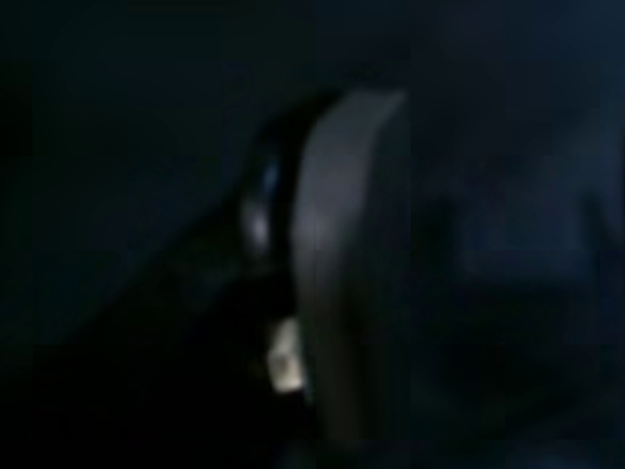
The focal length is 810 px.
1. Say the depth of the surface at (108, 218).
Approximately 24.5 cm.
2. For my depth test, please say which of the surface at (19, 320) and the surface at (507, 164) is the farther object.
Probably the surface at (19, 320).
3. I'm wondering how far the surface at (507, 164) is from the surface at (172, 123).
Somewhere around 9.2 cm.
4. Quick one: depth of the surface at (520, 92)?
19.8 cm, roughly.
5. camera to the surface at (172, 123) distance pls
Roughly 23.4 cm.
